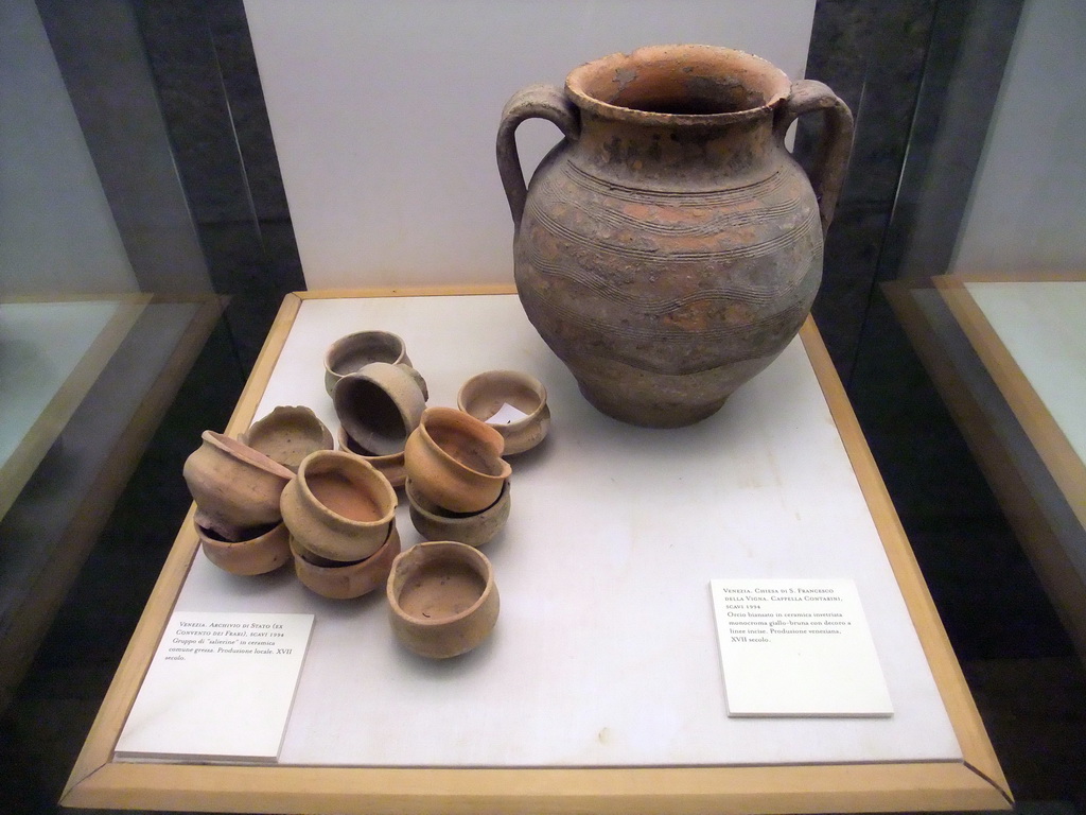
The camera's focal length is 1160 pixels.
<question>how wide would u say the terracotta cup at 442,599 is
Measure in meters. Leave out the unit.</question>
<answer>0.084</answer>
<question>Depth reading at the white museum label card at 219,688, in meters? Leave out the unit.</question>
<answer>0.852</answer>
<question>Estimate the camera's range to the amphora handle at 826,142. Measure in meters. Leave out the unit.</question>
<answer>0.966</answer>
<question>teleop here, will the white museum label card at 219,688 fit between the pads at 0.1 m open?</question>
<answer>no</answer>
